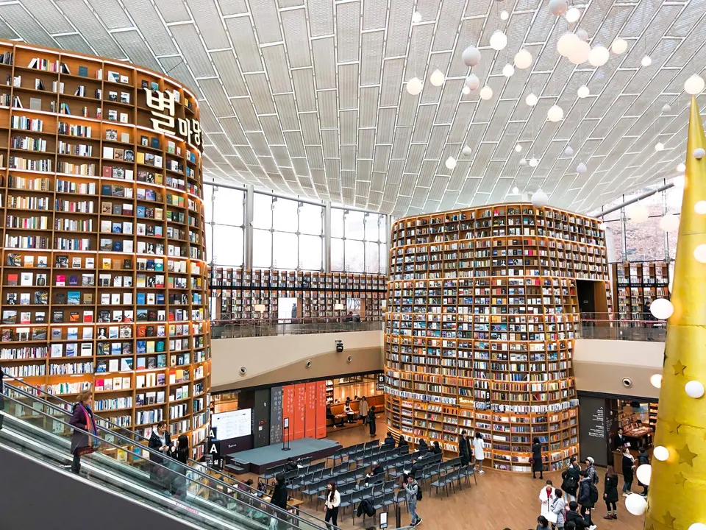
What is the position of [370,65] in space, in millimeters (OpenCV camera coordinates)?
(292, -3375, 8570)

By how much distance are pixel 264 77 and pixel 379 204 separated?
12.2 meters

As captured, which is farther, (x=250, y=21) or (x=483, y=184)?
(x=483, y=184)

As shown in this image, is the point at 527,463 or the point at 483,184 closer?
the point at 527,463

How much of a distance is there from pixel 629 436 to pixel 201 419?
35.8 ft

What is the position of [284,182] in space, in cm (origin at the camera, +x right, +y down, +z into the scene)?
(-247, -297, 1822)

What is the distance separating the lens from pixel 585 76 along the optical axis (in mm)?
8945

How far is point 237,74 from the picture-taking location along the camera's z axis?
905cm

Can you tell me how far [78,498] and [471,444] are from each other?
418 inches

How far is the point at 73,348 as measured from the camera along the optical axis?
6723 millimetres

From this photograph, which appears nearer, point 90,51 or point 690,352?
point 690,352

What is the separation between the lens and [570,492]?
8844 millimetres

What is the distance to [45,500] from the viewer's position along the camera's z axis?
3760 millimetres

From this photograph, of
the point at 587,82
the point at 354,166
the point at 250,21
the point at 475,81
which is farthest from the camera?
the point at 354,166

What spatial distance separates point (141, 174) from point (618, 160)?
1217 cm

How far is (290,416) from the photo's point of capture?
14062 mm

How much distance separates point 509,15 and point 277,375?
984cm

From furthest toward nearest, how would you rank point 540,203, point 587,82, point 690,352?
point 587,82, point 540,203, point 690,352

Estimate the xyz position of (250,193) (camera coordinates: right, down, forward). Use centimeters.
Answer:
(-443, -306, 2188)

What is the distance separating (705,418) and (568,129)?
10.4 metres

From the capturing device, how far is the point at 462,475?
35.1ft

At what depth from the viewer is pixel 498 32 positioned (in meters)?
4.57

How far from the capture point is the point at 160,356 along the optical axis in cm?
740
